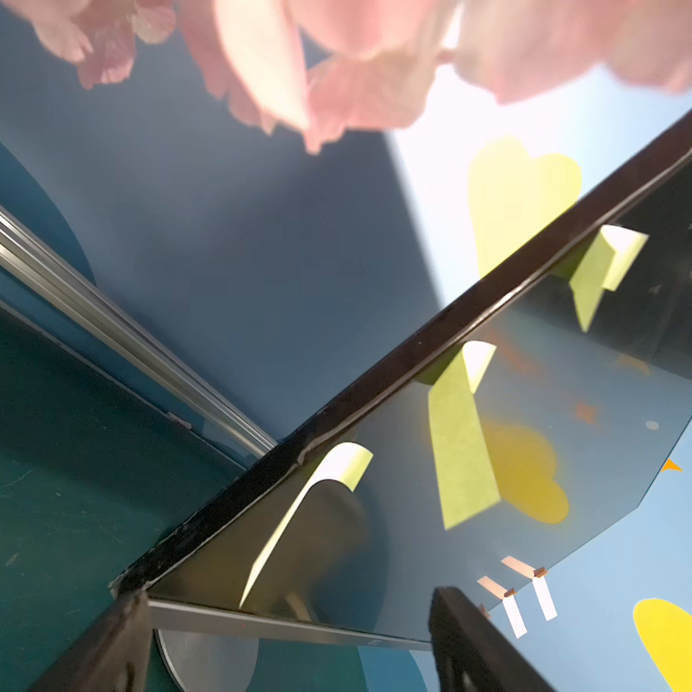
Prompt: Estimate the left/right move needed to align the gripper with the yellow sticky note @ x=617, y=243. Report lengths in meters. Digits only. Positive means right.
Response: +0.116

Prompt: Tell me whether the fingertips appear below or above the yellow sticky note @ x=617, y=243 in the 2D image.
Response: below

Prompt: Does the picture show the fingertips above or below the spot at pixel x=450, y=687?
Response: above

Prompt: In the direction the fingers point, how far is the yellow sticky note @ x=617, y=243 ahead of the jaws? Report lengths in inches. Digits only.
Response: 3.2

